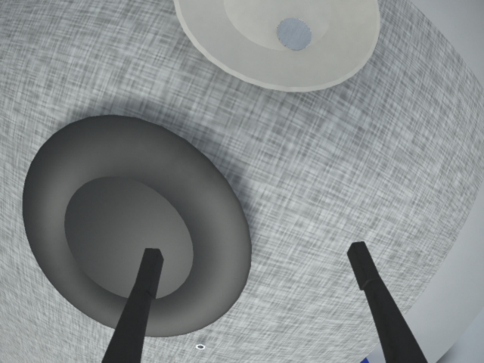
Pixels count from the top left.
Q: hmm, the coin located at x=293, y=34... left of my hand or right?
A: Right
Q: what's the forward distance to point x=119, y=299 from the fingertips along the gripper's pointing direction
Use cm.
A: Around 1.5 cm
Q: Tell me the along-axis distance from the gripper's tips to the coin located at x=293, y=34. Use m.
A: Around 0.097 m
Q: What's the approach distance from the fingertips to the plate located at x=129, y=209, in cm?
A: Around 5.0 cm
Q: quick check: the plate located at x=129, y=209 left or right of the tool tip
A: Left
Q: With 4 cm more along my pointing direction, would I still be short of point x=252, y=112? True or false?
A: True
